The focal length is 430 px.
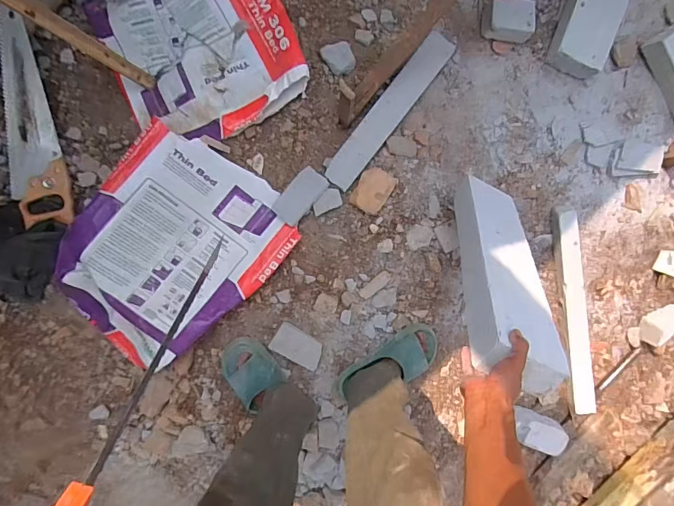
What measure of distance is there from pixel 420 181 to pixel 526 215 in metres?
0.31

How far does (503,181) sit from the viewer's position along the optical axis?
109.5 cm

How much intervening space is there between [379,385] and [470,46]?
33.88 inches

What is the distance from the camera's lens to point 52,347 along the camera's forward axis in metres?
1.08

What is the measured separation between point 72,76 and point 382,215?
763 mm

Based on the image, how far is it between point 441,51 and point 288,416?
3.011ft

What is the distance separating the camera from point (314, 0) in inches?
39.93

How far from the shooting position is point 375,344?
113.2cm

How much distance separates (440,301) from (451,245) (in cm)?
15.7

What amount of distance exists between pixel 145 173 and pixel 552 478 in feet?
4.57

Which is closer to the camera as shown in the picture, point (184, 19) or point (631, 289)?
point (184, 19)

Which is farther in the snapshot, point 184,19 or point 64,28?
point 184,19

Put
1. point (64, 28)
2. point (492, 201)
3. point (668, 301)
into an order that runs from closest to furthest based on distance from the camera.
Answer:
point (64, 28) → point (492, 201) → point (668, 301)

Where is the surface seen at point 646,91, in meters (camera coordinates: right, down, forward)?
(0.821, -0.428, 1.068)

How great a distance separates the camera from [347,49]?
1025 millimetres

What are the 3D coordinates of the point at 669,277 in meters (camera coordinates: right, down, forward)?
(0.980, 0.071, 1.179)

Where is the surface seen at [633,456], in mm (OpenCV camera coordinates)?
(928, 638, 1263)

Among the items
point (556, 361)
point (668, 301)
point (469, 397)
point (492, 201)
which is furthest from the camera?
point (668, 301)

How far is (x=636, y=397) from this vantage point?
4.189ft

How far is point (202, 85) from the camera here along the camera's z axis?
1005mm

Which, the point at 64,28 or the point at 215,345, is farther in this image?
the point at 215,345

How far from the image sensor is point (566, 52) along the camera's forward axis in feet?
3.25

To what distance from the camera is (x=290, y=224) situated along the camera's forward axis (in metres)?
1.06
